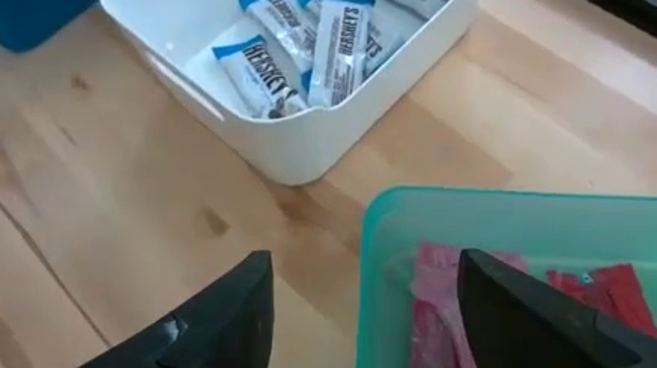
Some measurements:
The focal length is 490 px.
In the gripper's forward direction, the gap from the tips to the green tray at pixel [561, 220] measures ten centimetres.
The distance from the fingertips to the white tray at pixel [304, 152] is fourteen centimetres.
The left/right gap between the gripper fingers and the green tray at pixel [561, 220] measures nine centimetres right.
